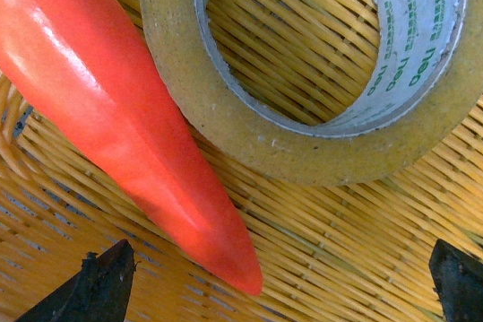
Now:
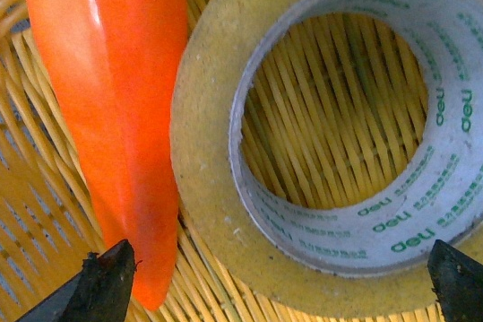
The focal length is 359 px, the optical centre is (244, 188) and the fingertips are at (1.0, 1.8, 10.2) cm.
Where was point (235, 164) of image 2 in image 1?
[236, 89]
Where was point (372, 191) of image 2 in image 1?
[367, 74]
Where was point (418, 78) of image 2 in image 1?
out of view
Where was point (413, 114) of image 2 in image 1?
out of view
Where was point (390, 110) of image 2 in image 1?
[335, 2]
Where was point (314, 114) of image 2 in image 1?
[278, 45]
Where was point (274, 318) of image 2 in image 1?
[363, 236]
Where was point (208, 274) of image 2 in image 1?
[285, 236]
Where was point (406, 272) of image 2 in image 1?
[433, 89]
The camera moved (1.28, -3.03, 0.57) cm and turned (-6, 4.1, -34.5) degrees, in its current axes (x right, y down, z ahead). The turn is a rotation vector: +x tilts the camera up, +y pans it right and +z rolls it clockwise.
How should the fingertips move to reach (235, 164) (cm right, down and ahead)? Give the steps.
In image 1: (236, 89)
Lens distortion: small
Corrected for the turn = (236, 89) rotated by (6, -4.1, 34.5) degrees = (282, 56)
Shift in y = 56 − 164 = -108 px
Pixels from centre = 56 − 188 = -132 px
Depth = (focal length × move down − pixels from centre × move ahead) / shift = (359 × (-3.03) − (-132) × 0.57) / (-108) = (-1087.77 − (-75.24)) / (-108) = -1012.53 / (-108) = 9.4 cm
Right of the camera = (x − centre x) × depth / focal length = (235 − 244) × 9.4 / 359 = -0.2 cm
Down from the camera = (y − centre y) × depth / focal length = (164 − 188) × 9.4 / 359 = -0.6 cm
Offset = (right, down, depth) − fingertips = (-0.2, -0.6, 9.4) − (1.0, 1.8, 10.2) = (-1.2, -2.4, -0.8) cm
If I closed now, would that point be between the fingertips? no
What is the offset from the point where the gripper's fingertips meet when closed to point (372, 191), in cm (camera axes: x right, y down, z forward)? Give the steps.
In image 1: (367, 74)
Lens distortion: small
Corrected for the turn = (367, 74) rotated by (6, -4.1, 34.5) degrees = (397, 121)
Shift in y = 121 − 191 = -70 px
Pixels from centre = 121 − 188 = -67 px
Depth = (focal length × move down − pixels from centre × move ahead) / shift = (359 × (-3.03) − (-67) × 0.57) / (-70) = (-1087.77 − (-38.19)) / (-70) = -1049.58 / (-70) = 15.0 cm
Right of the camera = (x − centre x) × depth / focal length = (372 − 244) × 15.0 / 359 = 5.3 cm
Down from the camera = (y − centre y) × depth / focal length = (191 − 188) × 15.0 / 359 = 0.1 cm
Offset = (right, down, depth) − fingertips = (5.3, 0.1, 15.0) − (1.0, 1.8, 10.2) = (4.3, -1.7, 4.8) cm
If I closed now, would that point be between the fingertips? no
